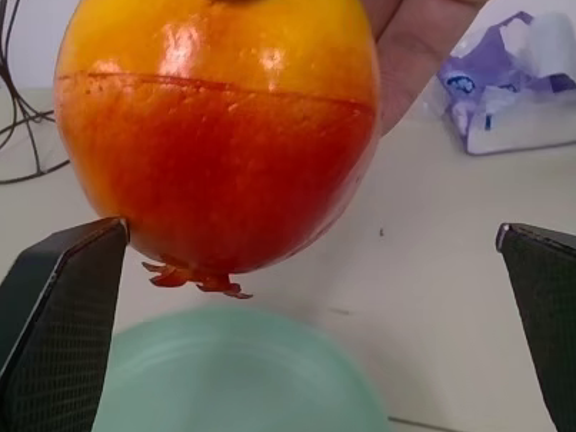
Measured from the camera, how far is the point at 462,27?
156 mm

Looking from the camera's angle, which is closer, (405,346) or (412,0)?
(412,0)

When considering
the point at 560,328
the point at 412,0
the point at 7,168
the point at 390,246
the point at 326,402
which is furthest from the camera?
the point at 7,168

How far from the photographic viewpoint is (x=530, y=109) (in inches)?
17.90

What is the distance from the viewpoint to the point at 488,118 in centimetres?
44.7

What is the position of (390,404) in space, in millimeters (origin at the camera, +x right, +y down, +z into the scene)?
(50, 92, 285)

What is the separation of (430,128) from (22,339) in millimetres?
455

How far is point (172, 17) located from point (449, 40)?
0.09 meters

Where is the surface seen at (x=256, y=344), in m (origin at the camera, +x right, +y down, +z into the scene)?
(-0.018, 0.073, 0.322)

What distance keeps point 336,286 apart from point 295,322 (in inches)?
1.87

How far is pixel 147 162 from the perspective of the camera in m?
0.10

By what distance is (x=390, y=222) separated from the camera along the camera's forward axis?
1.317 feet

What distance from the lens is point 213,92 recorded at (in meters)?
0.10

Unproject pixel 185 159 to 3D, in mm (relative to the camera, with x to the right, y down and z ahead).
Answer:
(-18, -10, 97)

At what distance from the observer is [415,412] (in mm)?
280

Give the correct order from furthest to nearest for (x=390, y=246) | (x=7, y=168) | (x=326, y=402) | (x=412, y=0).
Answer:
(x=7, y=168) > (x=390, y=246) > (x=326, y=402) > (x=412, y=0)

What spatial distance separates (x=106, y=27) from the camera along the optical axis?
0.10m

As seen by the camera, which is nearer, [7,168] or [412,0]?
[412,0]

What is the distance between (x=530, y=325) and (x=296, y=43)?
0.06 meters

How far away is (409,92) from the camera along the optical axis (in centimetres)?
16.4

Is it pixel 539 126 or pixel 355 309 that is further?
pixel 539 126

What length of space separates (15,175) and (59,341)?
55.9 centimetres

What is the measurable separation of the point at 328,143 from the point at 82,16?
0.05 meters
